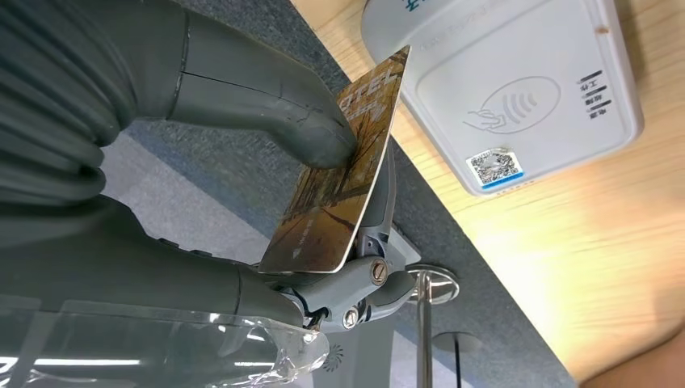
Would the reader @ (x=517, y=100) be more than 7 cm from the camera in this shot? yes
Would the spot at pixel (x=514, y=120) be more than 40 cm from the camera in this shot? no
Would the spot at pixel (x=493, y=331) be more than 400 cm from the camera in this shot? no
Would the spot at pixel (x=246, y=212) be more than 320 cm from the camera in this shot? no
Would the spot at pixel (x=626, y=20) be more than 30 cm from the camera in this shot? no
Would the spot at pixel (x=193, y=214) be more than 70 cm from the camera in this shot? yes
